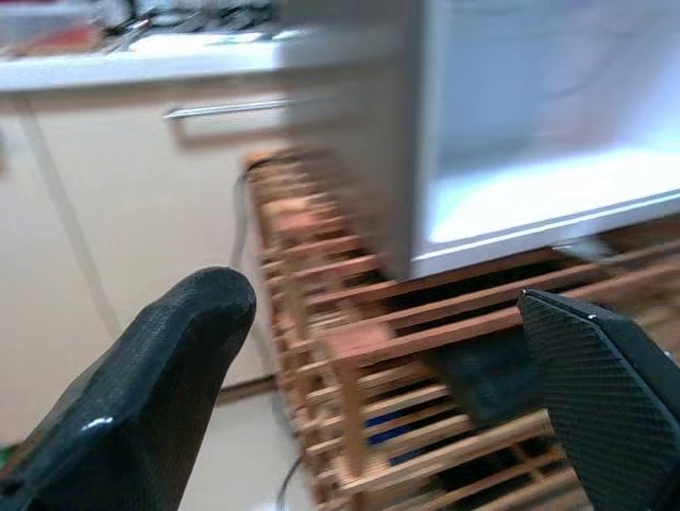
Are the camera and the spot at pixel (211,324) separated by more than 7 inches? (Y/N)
N
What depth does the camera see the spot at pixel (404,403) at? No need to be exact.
19 inches or so.
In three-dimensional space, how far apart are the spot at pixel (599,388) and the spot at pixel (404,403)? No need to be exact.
18 inches or so.
